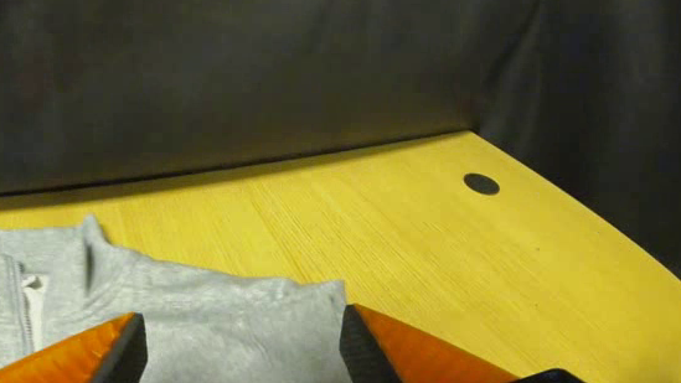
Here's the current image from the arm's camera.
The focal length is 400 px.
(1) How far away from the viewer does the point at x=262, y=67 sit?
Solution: 37.9 cm
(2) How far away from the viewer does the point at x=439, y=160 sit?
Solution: 56.9 cm
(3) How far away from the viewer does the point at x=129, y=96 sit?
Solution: 32.1 cm
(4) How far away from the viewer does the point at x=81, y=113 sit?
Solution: 29.7 cm
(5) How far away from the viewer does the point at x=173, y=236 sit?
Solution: 33.9 cm
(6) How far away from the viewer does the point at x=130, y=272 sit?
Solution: 28.6 cm
